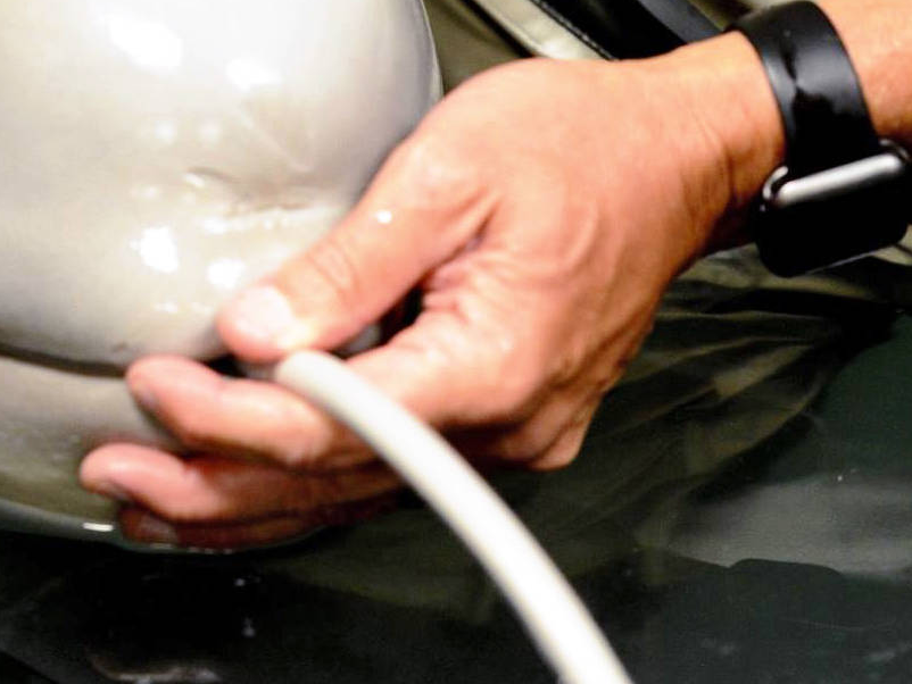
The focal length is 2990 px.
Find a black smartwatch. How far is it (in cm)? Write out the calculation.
Pixel: (823, 149)
Edges: (793, 1), (844, 259)
Size in pixels = sqrt((844 - 793)^2 + (259 - 1)^2) = 263 px
Real size ≈ 6.5 cm
Distance from the camera = focal length * real size / size in pixels = 2990 * 6.5 / 263 = 73.9 cm
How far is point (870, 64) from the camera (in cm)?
74.0
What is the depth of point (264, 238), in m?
0.654
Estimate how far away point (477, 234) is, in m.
0.671
